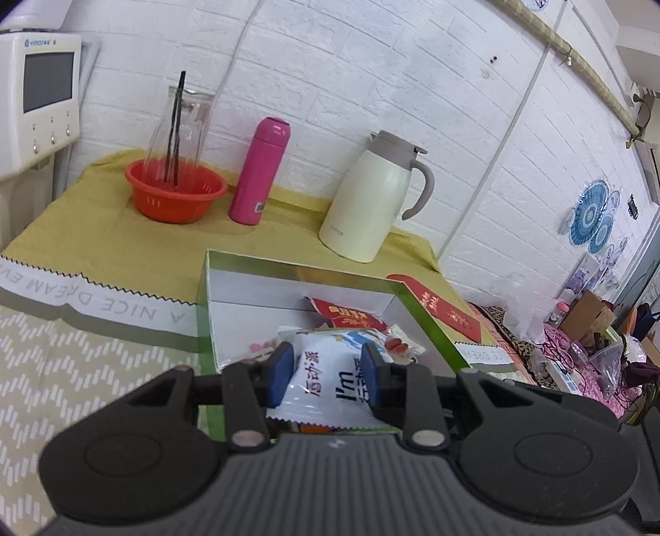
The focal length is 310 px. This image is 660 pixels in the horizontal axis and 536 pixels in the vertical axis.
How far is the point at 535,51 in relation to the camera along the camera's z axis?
0.528 meters

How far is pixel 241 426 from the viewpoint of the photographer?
0.063m

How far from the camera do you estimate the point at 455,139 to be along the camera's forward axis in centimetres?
64.3

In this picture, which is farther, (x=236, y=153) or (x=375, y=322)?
(x=236, y=153)

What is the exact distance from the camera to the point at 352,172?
0.566 m

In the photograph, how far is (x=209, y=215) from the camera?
503 millimetres

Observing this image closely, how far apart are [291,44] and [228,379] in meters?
0.583

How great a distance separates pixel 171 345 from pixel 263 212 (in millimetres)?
386

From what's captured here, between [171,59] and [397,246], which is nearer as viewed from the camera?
[171,59]

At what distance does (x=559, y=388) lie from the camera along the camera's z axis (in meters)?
0.699

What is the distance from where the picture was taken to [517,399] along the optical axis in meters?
0.074

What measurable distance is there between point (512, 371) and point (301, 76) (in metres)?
0.683

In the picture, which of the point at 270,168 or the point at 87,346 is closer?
the point at 87,346

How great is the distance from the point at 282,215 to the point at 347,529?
0.612 meters

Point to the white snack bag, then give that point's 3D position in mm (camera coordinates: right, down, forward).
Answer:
[330,371], at (-5, 46, 142)

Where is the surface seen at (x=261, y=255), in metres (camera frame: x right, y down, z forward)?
(-0.124, -0.029, 0.474)

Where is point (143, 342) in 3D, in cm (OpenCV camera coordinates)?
(-18.4, 6.3, 24.0)

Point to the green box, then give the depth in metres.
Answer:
[429, 325], 0.384 metres

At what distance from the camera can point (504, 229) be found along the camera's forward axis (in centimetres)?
84.2
